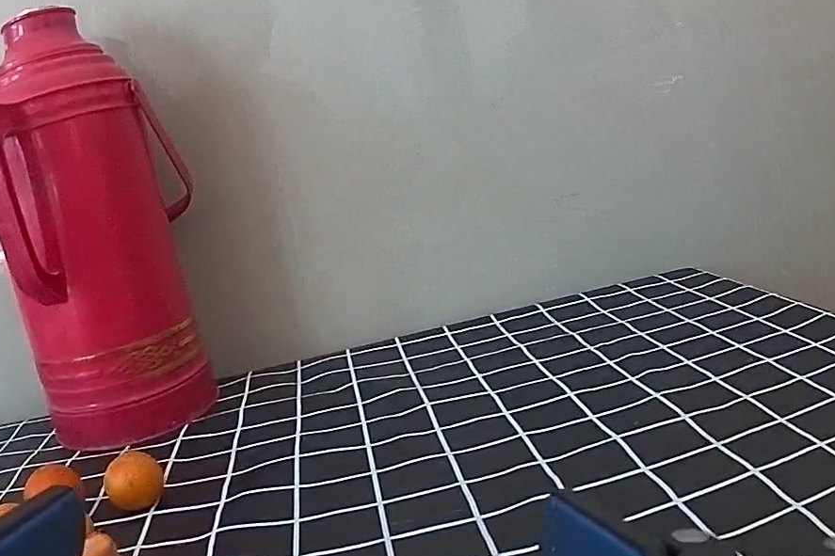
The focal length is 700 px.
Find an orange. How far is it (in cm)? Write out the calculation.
Location: (135, 477)
Endpoints: (133, 450), (133, 510)
Size in pixels = 510 - 450 = 60 px
True size ≈ 3.7 cm
Distance = focal length · true size / size in pixels = 700 · 3.7 / 60 = 43.2 cm
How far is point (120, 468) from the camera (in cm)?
40.8
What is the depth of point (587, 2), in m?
0.601
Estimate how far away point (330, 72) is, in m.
0.614
